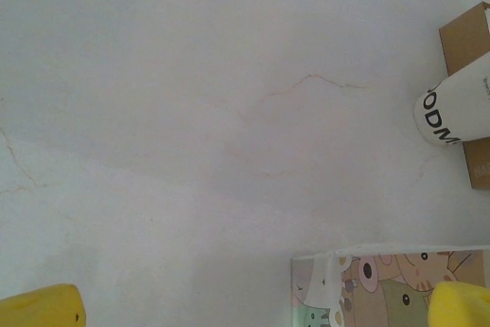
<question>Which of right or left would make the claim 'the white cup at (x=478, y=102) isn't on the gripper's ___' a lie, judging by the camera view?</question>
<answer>right</answer>
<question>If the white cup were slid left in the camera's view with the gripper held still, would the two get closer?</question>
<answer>yes</answer>
